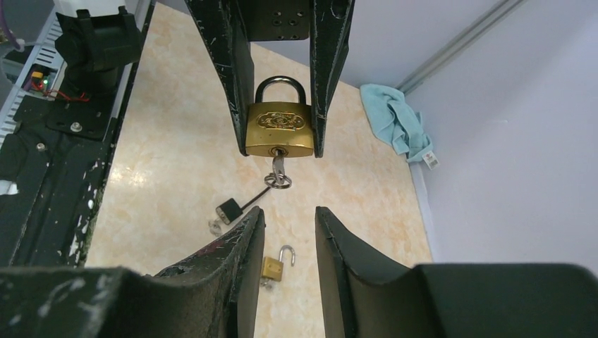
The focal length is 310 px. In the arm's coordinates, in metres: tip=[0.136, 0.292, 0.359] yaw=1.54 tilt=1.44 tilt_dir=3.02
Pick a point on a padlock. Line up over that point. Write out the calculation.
Padlock: at (279, 120)
Going straight down, the gripper lands at: (149, 302)
Offset right in the image ≈ -0.011 m (measured in the arm's xy plane; from this camera angle, the point appears right of the landing spot)
Offset up in the image ≈ 0.051 m
Image right, in the arm's axes = (cos(yaw), sin(yaw)) = (cos(1.54), sin(1.54)) = (0.031, 1.000)
Image up, in the arm's axes = (-sin(yaw), cos(yaw)) = (-1.000, 0.031)
Move = offset right × image right + offset up × image up = -0.011 × (0.031, 1.000) + 0.051 × (-1.000, 0.031) = (-0.051, -0.009) m
Goal = tip + move = (0.136, 0.292) + (-0.051, -0.009) = (0.085, 0.283) m
Length of the move = √((-0.051)² + (-0.009)²) = 0.052 m
Lined up already (within 0.02 m)? 0.052 ≥ 0.02, so no
